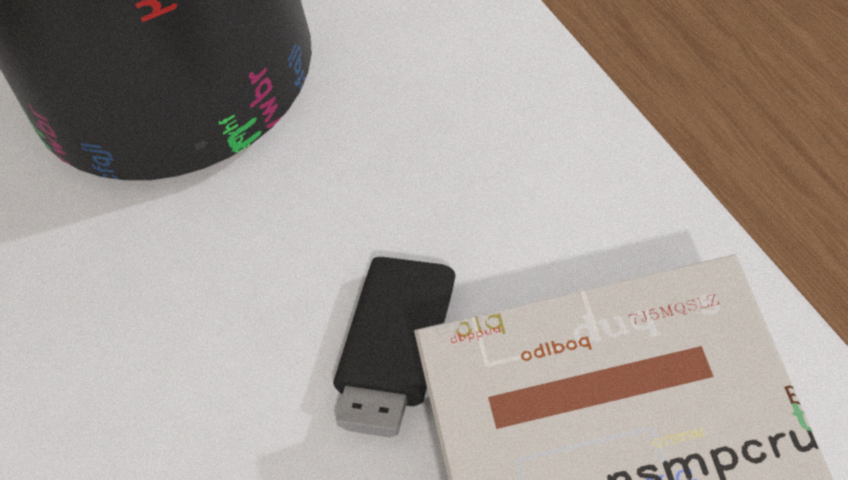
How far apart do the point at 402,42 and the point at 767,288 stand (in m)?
0.12

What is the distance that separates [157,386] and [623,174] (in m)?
0.12

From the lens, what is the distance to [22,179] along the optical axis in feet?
1.12

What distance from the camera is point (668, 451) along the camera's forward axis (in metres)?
0.24

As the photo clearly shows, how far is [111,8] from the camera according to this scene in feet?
0.93

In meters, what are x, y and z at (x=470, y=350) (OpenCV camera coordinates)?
(0.009, 0.022, 0.261)

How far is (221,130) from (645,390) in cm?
13.1

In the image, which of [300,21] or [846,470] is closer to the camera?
[846,470]

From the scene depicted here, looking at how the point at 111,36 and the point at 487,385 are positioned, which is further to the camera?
the point at 111,36

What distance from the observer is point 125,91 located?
0.992ft

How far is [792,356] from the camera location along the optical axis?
0.28 m

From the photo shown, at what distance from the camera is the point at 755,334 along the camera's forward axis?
0.835 feet

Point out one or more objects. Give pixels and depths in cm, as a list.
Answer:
- plug (389, 343): 28.9 cm

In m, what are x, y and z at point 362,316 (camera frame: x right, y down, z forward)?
(-0.014, 0.018, 0.294)

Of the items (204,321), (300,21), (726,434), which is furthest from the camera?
(300,21)

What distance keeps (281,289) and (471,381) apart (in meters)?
0.07

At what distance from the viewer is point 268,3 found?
1.025 feet

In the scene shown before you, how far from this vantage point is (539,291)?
301 millimetres
